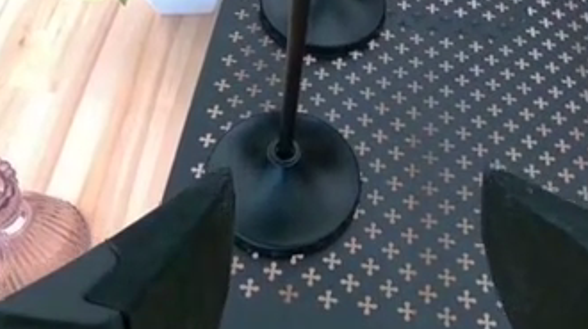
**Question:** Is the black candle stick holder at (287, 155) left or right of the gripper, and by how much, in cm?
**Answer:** left by 1.9

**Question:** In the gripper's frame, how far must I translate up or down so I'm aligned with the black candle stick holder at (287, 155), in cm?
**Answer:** down by 4.5

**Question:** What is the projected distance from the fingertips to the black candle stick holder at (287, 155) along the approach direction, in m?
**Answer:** 0.115

